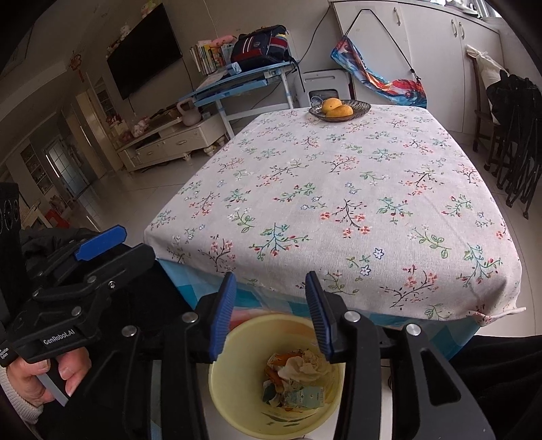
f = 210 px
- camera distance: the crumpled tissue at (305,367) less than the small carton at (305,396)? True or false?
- false
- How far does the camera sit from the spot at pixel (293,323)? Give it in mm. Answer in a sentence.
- The estimated depth of the spot at pixel (293,323) from the camera is 310 mm.
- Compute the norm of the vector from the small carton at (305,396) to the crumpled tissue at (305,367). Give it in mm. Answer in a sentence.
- Between the small carton at (305,396) and the crumpled tissue at (305,367), the distance is 113 mm.
